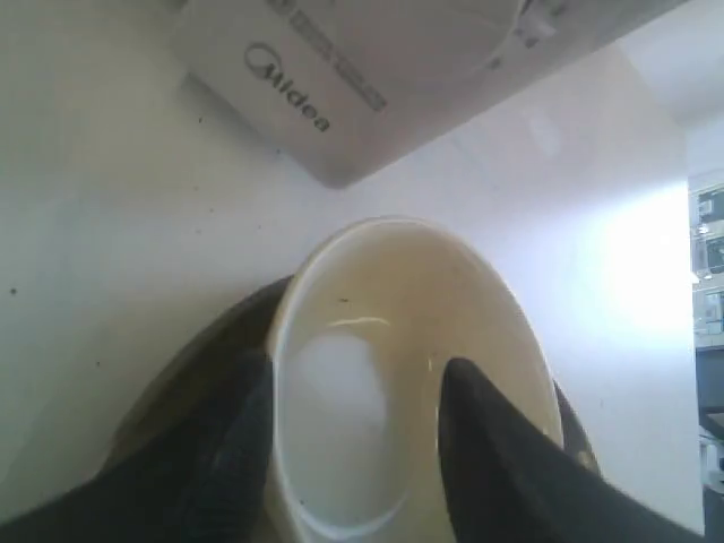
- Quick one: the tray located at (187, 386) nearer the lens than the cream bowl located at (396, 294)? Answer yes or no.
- yes
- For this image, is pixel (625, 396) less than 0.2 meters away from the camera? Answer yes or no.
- no
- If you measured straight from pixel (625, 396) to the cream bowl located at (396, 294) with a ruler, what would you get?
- 0.216 meters
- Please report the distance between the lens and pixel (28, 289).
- 0.166 meters
